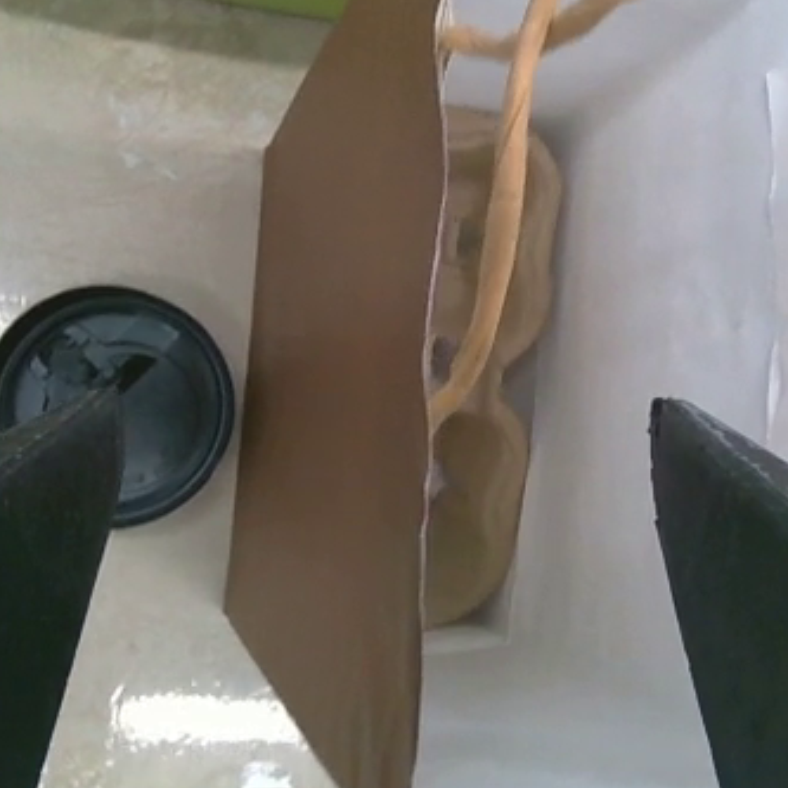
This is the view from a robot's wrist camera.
estimated depth of the black lid at column 84, row 341 (inches) = 14.4
L/R of the black lid at column 84, row 341 w.r.t. gripper = left
TCP advance needed to reach the paper bag at column 727, row 107 (inches) = 5.5
the paper bag at column 727, row 107 side-to-side offset from the gripper axis (inches; count right as positive) = 3.9
